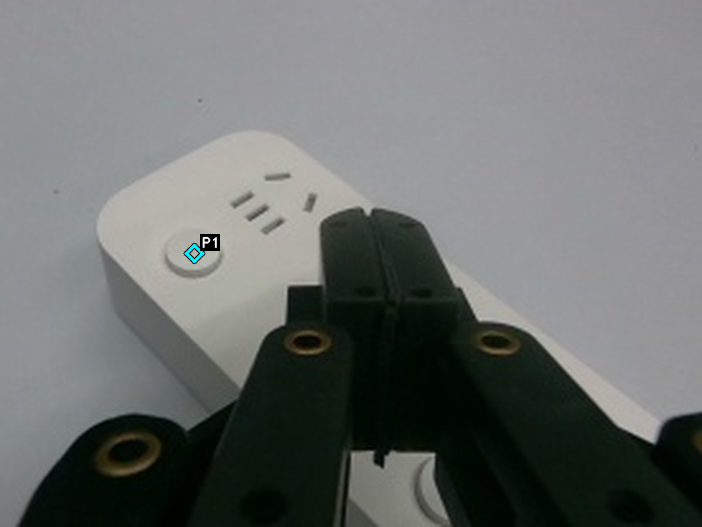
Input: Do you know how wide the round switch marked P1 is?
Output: ~0.6 inches
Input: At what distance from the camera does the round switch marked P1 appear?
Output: ~5.6 inches
